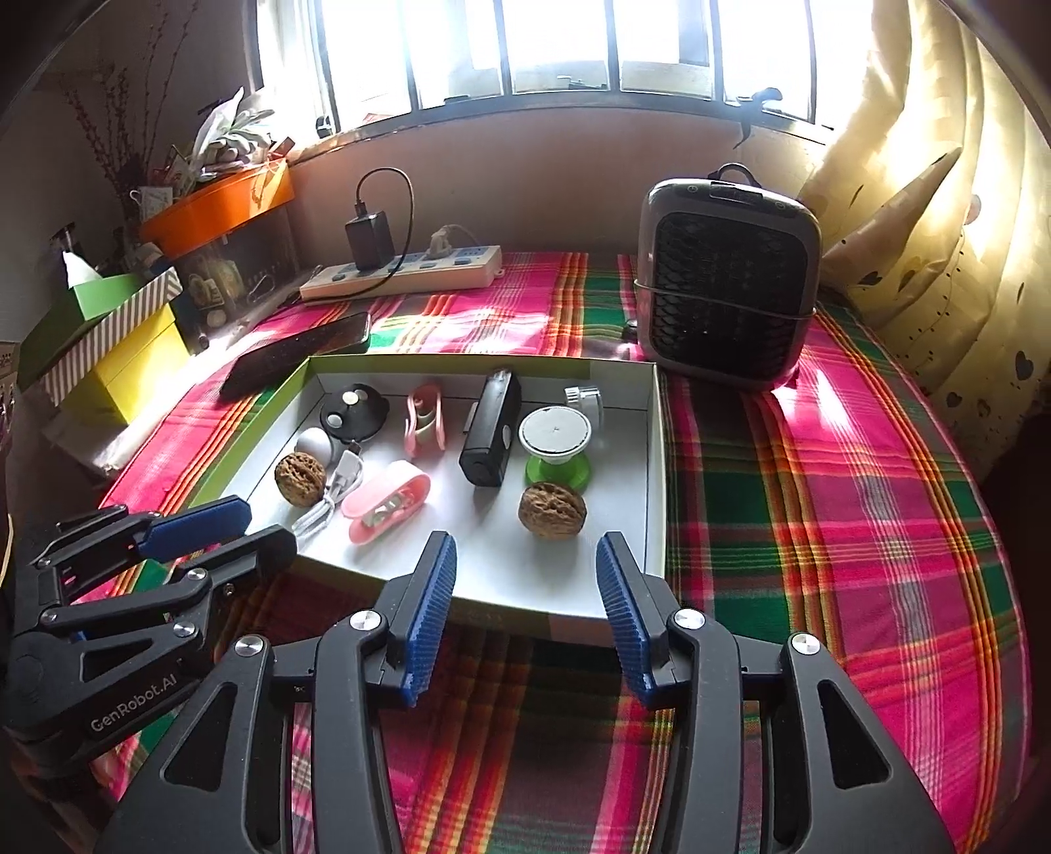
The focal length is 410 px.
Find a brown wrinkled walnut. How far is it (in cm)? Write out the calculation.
Location: (552, 511)
Opposite edges: (519, 503), (584, 519)
Apparent size = √((584 − 519)² + (519 − 503)²) = 67 px
Real size ≈ 2.9 cm
Depth = focal length × real size ÷ apparent size = 410 × 2.9 ÷ 67 = 17.7 cm
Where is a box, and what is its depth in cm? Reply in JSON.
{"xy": [519, 582], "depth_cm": 16.9}
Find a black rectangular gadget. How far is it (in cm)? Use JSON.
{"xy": [268, 366], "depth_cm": 32.1}
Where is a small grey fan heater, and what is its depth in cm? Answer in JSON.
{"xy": [728, 256], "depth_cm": 19.1}
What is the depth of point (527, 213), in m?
0.489
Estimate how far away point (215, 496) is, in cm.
18.7
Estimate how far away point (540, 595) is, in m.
0.164
